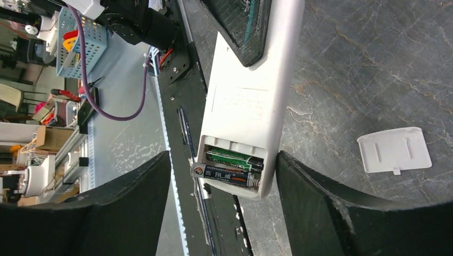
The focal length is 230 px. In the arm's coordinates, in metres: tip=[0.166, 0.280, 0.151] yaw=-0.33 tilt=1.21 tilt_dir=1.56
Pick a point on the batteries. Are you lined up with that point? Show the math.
Batteries: at (235, 159)
Where the gripper would land if lowered vertically: (227, 155)
Gap right in the picture ≈ 0.005 m
Gap up in the picture ≈ -0.002 m
Picture right, in the arm's axes = (cos(yaw), sin(yaw)) = (cos(-0.33), sin(-0.33)) = (0.946, -0.324)
Picture up, in the arm's axes = (-sin(yaw), cos(yaw)) = (0.324, 0.946)
Move = gap right × picture right + gap up × picture up = 0.005 × (0.946, -0.324) + (-0.002) × (0.324, 0.946) = (0.004, -0.004) m
New position = tip + move = (0.166, 0.280) + (0.004, -0.004) = (0.170, 0.276) m
Distance to move = √(0.004² + (-0.004)²) = 0.006 m
Lined up (within 0.02 m)? 0.006 < 0.02, so yes
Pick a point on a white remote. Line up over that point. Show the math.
White remote: at (245, 90)
Where the gripper would land if lowered vertically: (227, 155)
Gap right in the picture ≈ 0.020 m
Gap up in the picture ≈ 0.038 m
Picture right, in the arm's axes = (cos(yaw), sin(yaw)) = (cos(-0.33), sin(-0.33)) = (0.946, -0.324)
Picture up, in the arm's axes = (-sin(yaw), cos(yaw)) = (0.324, 0.946)
Move = gap right × picture right + gap up × picture up = 0.020 × (0.946, -0.324) + 0.038 × (0.324, 0.946) = (0.031, 0.029) m
New position = tip + move = (0.166, 0.280) + (0.031, 0.029) = (0.197, 0.309) m
Distance to move = √(0.031² + 0.029²) = 0.042 m
Lined up to begin with (within 0.02 m)? 0.042 ≥ 0.02, so no
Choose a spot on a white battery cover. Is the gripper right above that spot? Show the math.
White battery cover: at (394, 150)
Where the gripper would land if lowered vertically: (227, 155)
Gap right in the picture ≈ 0.081 m
Gap up in the picture ≈ 0.010 m
Picture right, in the arm's axes = (cos(yaw), sin(yaw)) = (cos(-0.33), sin(-0.33)) = (0.946, -0.324)
Picture up, in the arm's axes = (-sin(yaw), cos(yaw)) = (0.324, 0.946)
Move = gap right × picture right + gap up × picture up = 0.081 × (0.946, -0.324) + 0.010 × (0.324, 0.946) = (0.080, -0.017) m
New position = tip + move = (0.166, 0.280) + (0.080, -0.017) = (0.246, 0.263) m
Distance to move = √(0.080² + (-0.017)²) = 0.082 m
Lined up (within 0.02 m)? 0.082 ≥ 0.02, so no
